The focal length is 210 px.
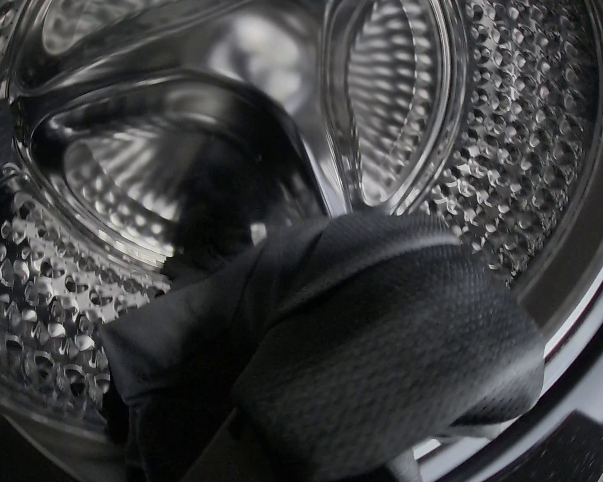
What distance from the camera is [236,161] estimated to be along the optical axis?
19.0 centimetres

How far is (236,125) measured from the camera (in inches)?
6.35

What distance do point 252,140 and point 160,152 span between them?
85 millimetres

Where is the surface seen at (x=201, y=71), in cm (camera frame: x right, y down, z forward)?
(-6.8, -12.2, 11.4)

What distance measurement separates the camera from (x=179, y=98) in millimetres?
129

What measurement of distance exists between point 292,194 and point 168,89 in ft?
0.496

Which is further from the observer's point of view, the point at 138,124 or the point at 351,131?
the point at 351,131

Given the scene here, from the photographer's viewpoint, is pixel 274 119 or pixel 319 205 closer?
pixel 274 119

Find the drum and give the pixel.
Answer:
[509,105]

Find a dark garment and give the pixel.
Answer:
[381, 345]

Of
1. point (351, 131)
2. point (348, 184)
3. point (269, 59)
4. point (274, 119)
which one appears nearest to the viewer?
point (269, 59)

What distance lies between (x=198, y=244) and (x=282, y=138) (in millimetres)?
158

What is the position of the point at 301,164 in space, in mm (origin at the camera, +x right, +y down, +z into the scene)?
(0, -73, 195)

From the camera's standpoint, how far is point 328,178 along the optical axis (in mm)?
211

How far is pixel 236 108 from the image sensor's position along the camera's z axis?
0.485ft

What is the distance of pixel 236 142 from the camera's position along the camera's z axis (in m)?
0.174

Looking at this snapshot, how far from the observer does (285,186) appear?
0.214 m

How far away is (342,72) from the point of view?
15.0cm

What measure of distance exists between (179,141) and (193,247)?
0.419 feet
